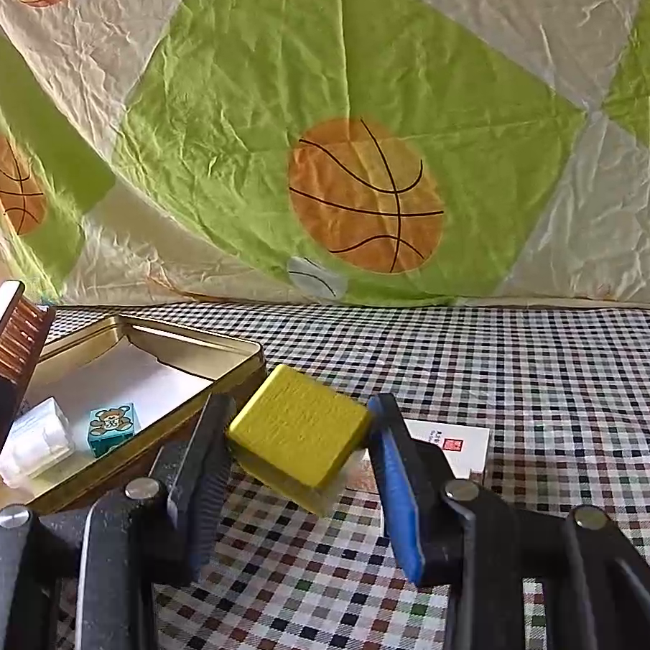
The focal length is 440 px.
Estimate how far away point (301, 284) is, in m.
0.501
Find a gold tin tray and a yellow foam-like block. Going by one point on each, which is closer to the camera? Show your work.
Gold tin tray: at (91, 358), depth ≈ 38.8 cm
Yellow foam-like block: at (294, 436), depth ≈ 9.8 cm
Compare the depths: 9.8 < 38.8
Closer: yellow foam-like block
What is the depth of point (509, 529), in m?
0.062
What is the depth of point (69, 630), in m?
0.136
